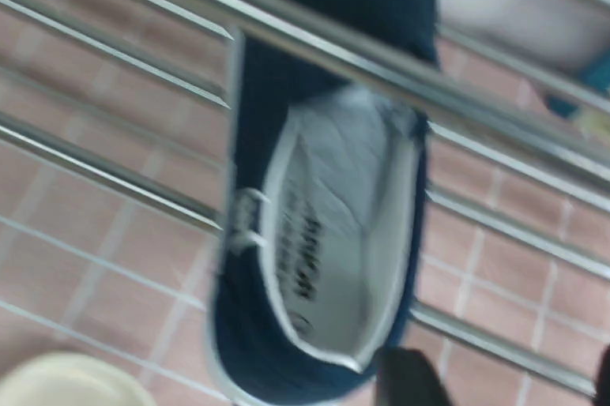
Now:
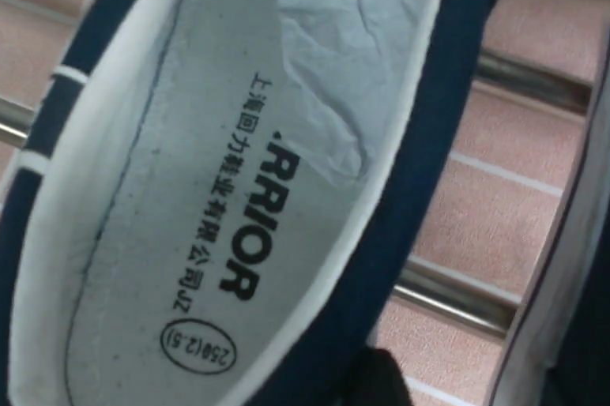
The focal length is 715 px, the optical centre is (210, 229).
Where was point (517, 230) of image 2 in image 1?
hidden
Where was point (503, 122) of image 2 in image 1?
hidden
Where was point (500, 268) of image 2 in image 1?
hidden
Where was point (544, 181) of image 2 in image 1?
hidden
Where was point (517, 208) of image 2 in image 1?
hidden
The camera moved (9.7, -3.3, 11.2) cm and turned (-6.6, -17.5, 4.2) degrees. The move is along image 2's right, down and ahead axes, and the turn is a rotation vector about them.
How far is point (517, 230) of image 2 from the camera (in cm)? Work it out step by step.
Same point in image 1: hidden, so can't triangulate
Estimated depth ≈ 24.5 cm
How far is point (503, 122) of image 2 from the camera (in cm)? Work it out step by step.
Same point in image 1: hidden, so can't triangulate
Estimated depth ≈ 25.4 cm
